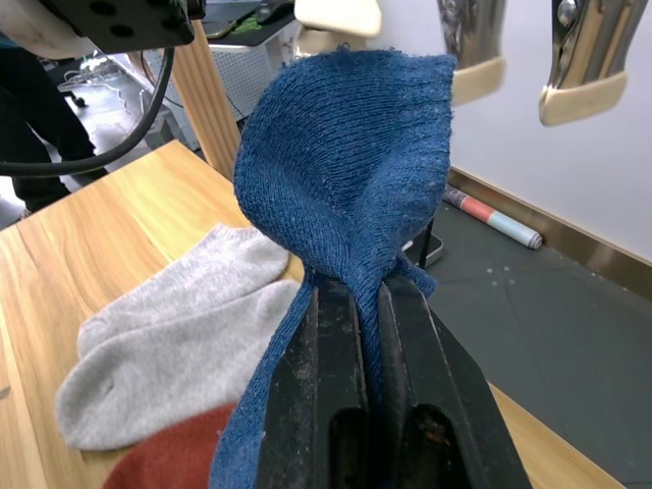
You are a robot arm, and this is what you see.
true distance the point at (x=260, y=198) to the point at (x=173, y=150) (centimetres): 46.5
camera depth of the point at (x=584, y=472) (centimetres): 20.1
nearer of the point at (x=338, y=307) and the point at (x=142, y=397): point at (x=338, y=307)
the point at (x=531, y=210) z-depth (centimetres): 102.7
the point at (x=322, y=333) vs the point at (x=260, y=198) farther: point at (x=260, y=198)
the point at (x=173, y=150) z distance from camera (centimetres): 51.2
distance from the point at (x=584, y=472) to the point at (x=531, y=210) (centimetres): 93.8
